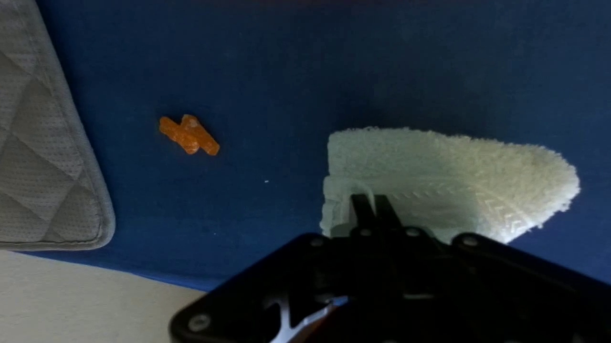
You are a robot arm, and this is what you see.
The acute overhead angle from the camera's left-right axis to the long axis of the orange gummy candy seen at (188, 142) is 33 deg.
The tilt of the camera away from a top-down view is 26 deg.
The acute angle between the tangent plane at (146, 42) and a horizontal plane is 0 deg.
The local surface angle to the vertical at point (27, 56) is 87 deg.
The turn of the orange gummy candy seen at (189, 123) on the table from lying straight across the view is 46 deg.
